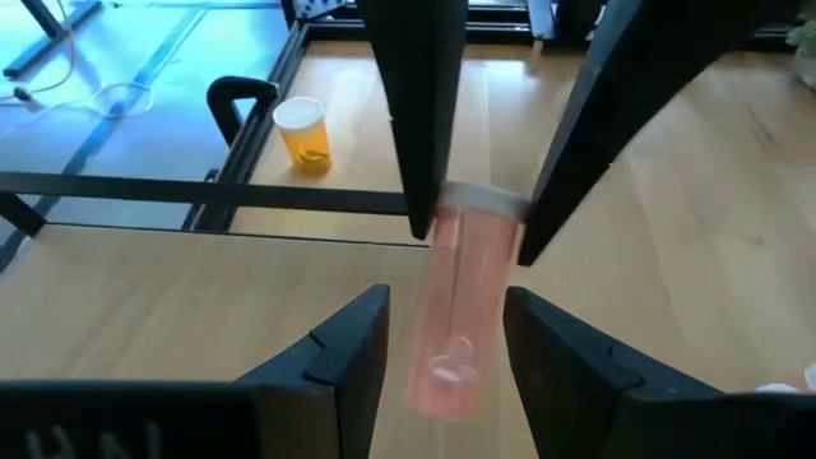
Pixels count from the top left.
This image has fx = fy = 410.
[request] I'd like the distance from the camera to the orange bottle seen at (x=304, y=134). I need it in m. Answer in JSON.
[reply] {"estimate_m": 0.368}
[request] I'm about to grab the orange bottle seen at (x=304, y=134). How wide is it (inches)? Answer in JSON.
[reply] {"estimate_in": 1.6}
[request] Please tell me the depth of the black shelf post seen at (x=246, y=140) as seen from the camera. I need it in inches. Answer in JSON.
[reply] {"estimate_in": 16.5}
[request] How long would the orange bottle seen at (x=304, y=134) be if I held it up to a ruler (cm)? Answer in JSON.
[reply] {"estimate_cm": 7.1}
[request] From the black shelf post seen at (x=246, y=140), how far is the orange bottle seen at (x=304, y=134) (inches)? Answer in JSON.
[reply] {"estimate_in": 3.5}
